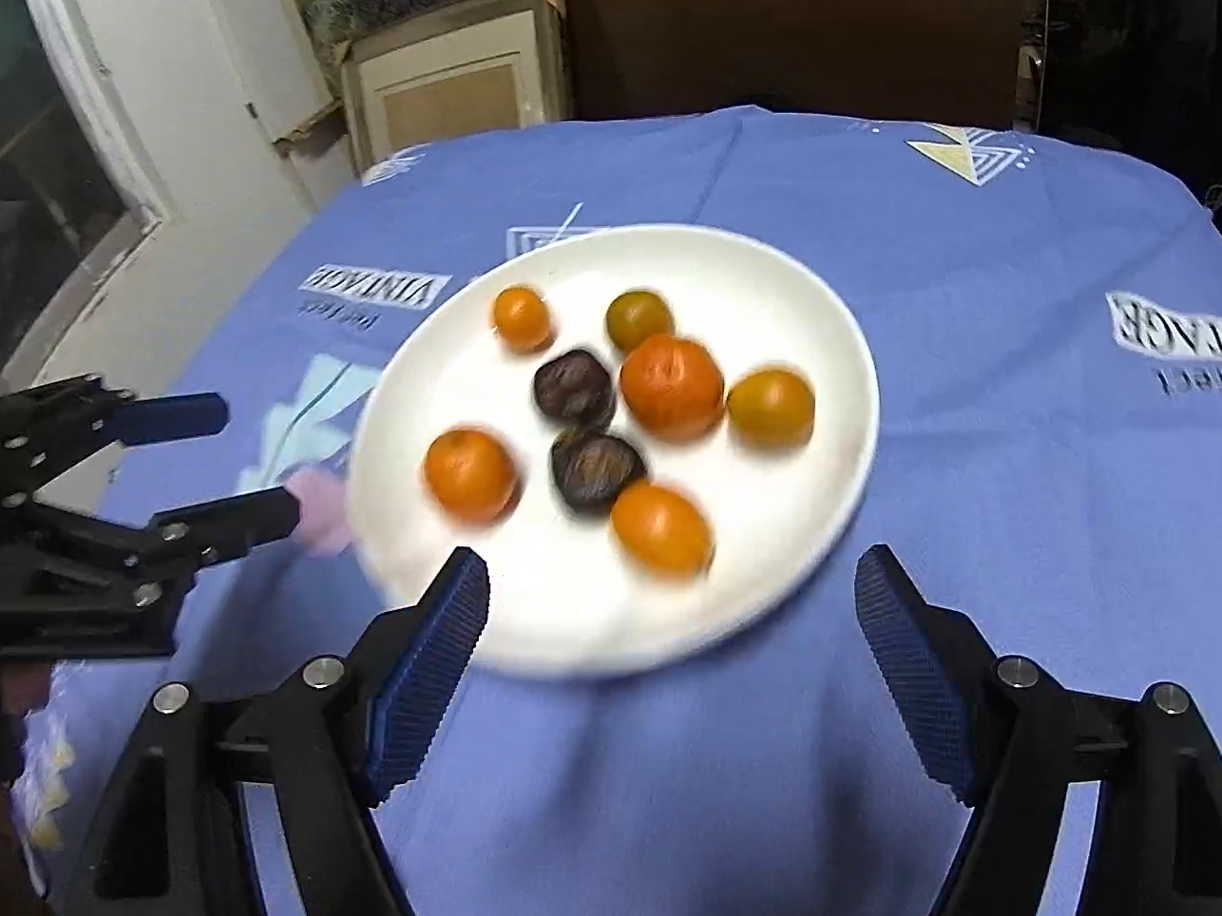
Tell me how wide the orange fruit at (668, 377) is. In m, please. about 0.043 metres
How far does the dark fruit at (594, 467) lie from the point of view of this shot (m)? about 0.243 metres
